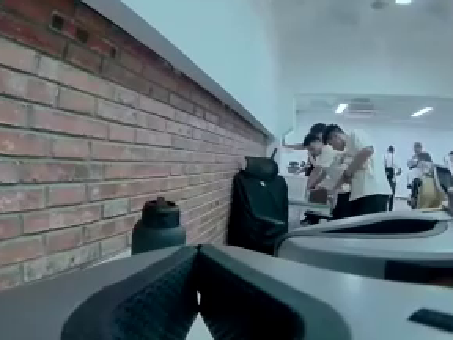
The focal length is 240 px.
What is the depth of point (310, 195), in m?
2.085
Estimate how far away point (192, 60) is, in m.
0.802
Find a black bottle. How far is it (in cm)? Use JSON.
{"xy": [156, 225], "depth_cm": 53.8}
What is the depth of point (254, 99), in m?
1.712
